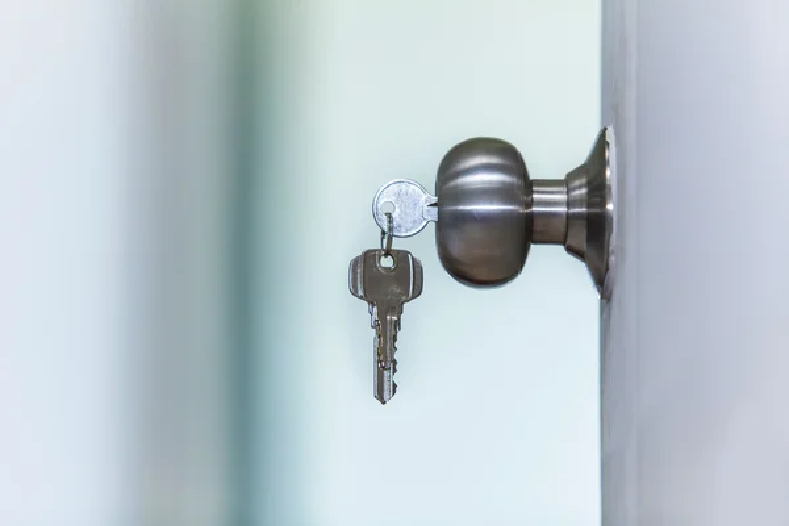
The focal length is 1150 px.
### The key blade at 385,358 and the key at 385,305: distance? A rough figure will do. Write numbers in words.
Two centimetres.

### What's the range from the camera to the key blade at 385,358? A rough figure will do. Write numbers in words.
Forty centimetres.

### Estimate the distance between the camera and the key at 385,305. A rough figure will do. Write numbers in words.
Forty-one centimetres.

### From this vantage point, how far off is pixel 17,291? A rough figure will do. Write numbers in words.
Forty centimetres.

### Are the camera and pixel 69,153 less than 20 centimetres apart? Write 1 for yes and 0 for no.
0

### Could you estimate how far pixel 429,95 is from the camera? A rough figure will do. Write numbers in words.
Forty-four centimetres.

